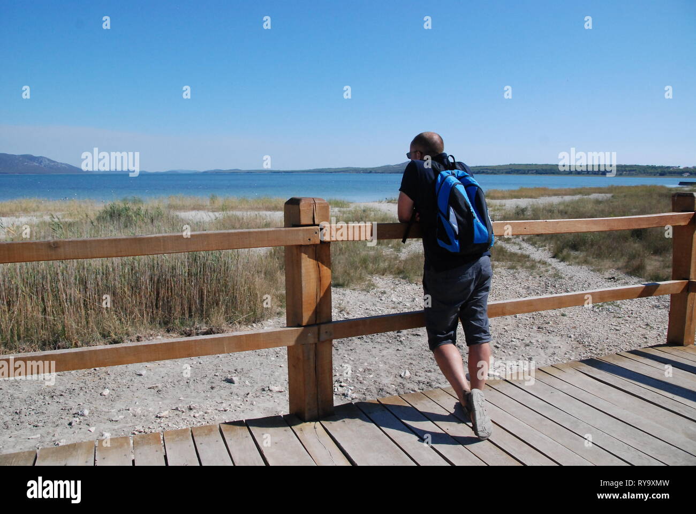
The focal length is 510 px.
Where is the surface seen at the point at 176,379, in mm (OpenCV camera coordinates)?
(-1739, 1244, 5234)

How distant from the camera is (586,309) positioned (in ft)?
26.0

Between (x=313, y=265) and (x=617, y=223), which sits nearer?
(x=313, y=265)

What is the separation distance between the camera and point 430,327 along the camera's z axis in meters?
2.87

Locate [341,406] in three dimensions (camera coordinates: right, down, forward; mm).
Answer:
(-41, 906, 3127)

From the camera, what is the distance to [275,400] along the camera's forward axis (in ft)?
15.9

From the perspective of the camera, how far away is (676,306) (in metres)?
4.20

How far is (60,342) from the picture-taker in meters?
5.66

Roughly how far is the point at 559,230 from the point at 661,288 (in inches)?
48.3

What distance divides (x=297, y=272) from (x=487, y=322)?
1118mm

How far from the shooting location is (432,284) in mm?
2809

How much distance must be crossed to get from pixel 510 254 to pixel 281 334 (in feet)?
33.6

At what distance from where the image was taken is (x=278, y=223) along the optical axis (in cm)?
1380

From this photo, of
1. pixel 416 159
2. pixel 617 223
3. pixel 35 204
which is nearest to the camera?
pixel 416 159

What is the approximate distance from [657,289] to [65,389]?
17.3 feet

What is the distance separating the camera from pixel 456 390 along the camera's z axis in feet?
9.27

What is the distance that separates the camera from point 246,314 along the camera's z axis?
6.79 meters

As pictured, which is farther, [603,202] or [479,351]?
[603,202]

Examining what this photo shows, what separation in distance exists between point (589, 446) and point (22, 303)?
578 centimetres

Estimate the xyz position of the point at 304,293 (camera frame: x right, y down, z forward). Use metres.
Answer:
(-0.23, 0.19, 2.76)

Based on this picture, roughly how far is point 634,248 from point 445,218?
10879mm
